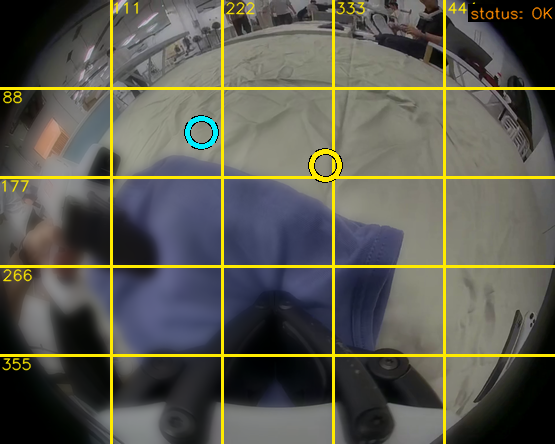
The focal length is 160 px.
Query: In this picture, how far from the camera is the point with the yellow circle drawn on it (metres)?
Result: Estimated at 0.131 m.
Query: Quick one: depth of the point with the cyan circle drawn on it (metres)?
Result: Somewhere near 0.178 m.
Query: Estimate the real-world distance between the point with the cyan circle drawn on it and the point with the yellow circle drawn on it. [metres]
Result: It's about 0.163 m.
